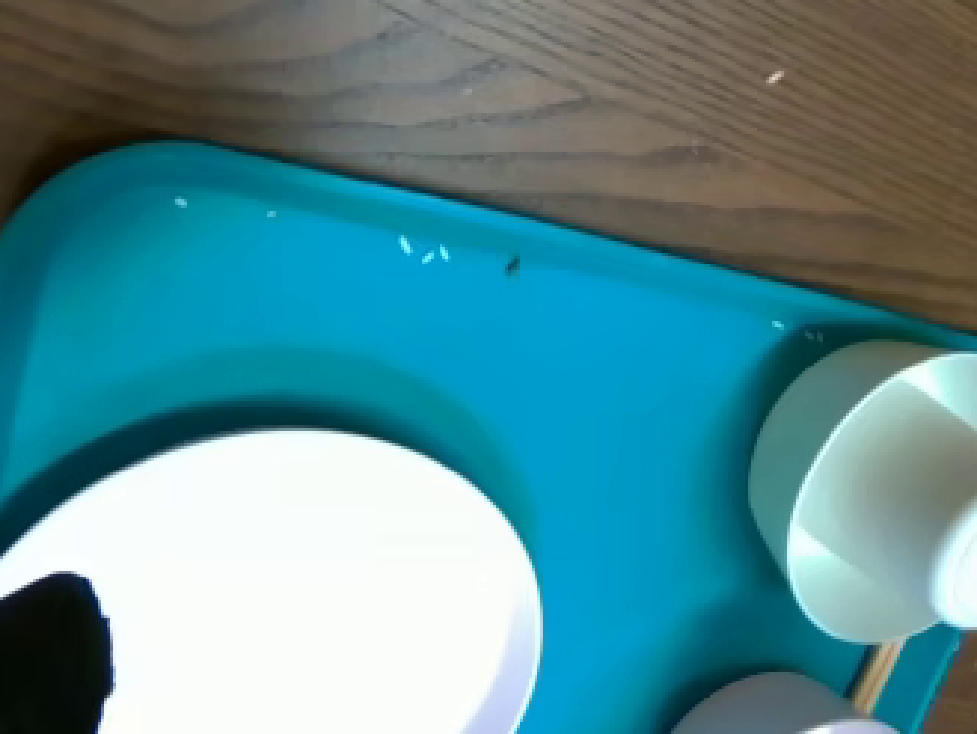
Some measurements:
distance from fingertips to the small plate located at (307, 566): 0.233 m.
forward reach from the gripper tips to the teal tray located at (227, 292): 0.178 m.
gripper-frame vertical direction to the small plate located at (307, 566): Down.
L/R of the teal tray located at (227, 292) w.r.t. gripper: Left.
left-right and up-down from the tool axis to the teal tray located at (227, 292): 0.099 m left and 0.052 m down.
